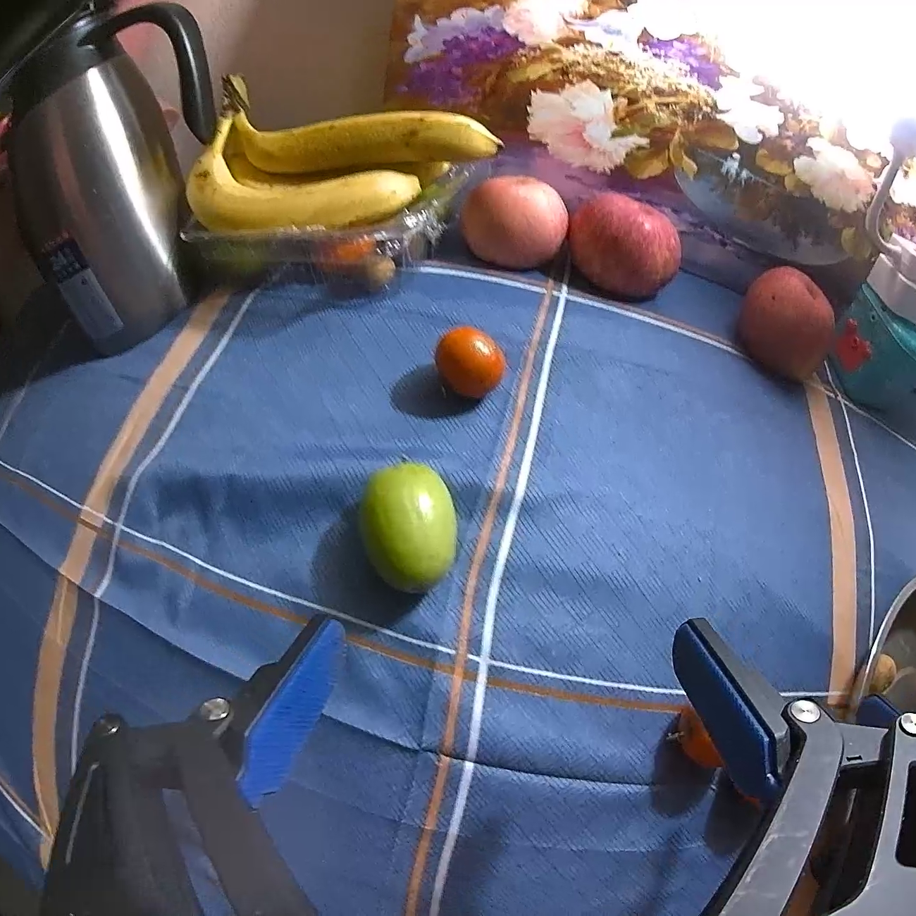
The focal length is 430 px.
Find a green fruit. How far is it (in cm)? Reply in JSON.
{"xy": [406, 500], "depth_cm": 15.6}
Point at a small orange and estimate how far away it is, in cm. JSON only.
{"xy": [468, 357], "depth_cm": 19.6}
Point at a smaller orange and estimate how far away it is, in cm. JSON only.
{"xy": [695, 742], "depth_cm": 14.2}
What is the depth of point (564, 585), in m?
0.184
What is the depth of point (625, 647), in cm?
17.5
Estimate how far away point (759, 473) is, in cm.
22.0
